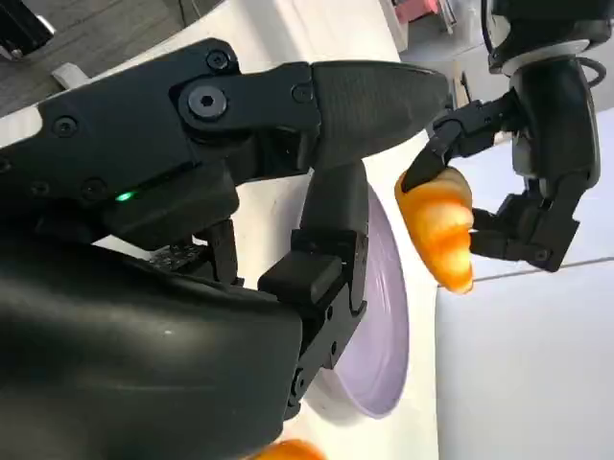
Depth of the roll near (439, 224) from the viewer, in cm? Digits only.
22.6
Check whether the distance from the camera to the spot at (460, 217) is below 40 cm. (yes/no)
yes
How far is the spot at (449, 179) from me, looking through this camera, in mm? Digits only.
231
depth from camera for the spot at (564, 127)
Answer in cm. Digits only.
20.2
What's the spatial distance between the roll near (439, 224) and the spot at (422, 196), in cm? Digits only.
2.0
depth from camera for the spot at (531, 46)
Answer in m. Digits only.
0.202
